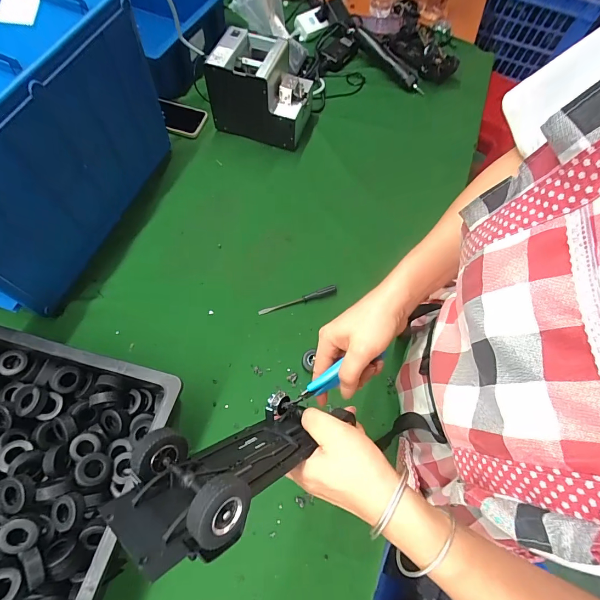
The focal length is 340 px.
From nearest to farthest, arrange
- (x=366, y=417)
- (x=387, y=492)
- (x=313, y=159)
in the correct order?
(x=387, y=492)
(x=366, y=417)
(x=313, y=159)

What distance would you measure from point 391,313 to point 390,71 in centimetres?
78.4

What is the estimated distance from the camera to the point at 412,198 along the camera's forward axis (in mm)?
924

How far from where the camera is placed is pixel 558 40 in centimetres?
135.3

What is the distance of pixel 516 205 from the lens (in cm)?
23.2

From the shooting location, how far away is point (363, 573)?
17.29 inches

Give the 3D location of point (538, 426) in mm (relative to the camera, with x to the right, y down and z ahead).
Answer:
(132, 70, 188)

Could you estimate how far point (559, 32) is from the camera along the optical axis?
4.350ft

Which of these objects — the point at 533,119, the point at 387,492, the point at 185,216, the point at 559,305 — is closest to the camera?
the point at 559,305

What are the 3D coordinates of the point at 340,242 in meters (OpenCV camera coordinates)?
(0.109, -0.156, 0.925)

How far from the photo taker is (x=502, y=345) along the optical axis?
21.5cm

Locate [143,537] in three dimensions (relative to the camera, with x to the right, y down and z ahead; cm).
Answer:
(-9.2, 13.9, 20.0)

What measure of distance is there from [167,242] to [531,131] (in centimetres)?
55.9

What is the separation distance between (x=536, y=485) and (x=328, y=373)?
183 mm

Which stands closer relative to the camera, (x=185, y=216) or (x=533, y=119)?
(x=533, y=119)

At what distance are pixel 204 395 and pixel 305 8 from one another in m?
1.02

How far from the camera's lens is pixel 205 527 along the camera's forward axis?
192 mm

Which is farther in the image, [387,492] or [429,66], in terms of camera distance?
[429,66]

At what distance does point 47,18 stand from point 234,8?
1.411 feet

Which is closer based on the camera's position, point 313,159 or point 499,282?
point 499,282

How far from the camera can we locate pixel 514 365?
0.21 meters

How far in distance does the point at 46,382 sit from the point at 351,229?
0.73 metres

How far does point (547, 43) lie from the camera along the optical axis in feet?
4.47
